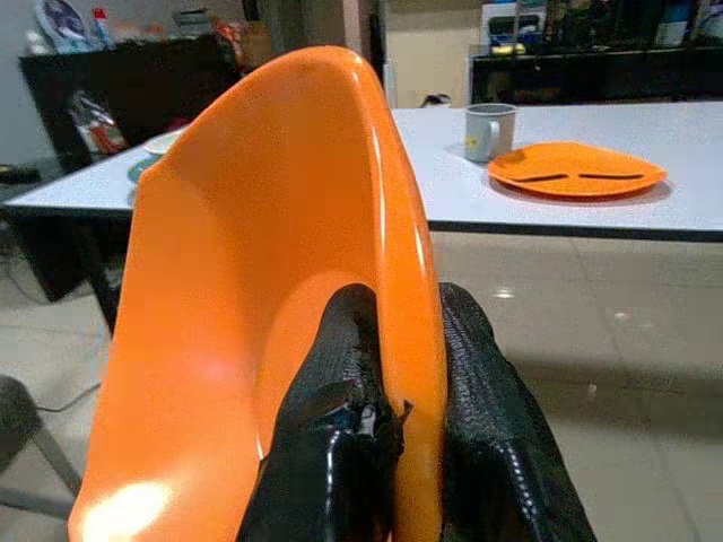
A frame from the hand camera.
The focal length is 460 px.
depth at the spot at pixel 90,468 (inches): 7.2
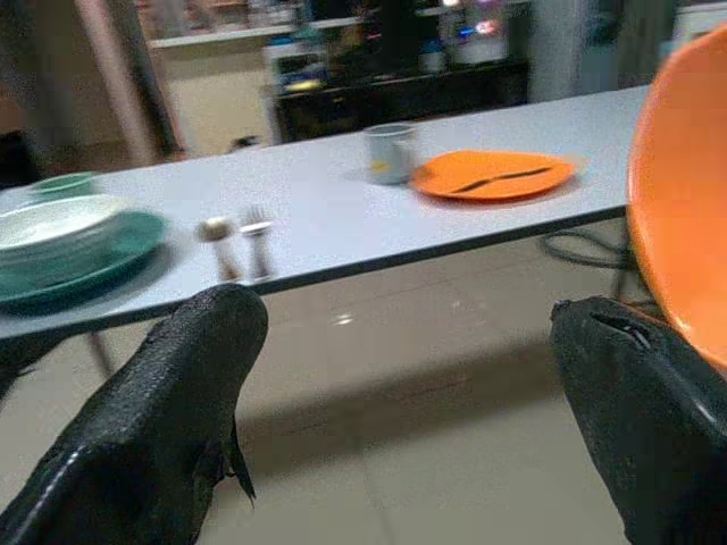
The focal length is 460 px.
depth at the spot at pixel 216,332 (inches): 3.0
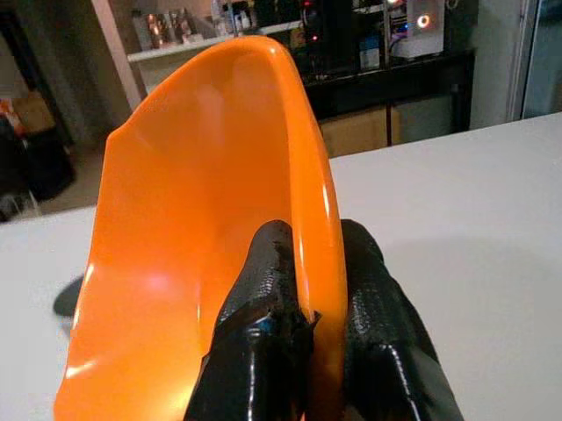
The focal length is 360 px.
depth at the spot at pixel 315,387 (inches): 2.4
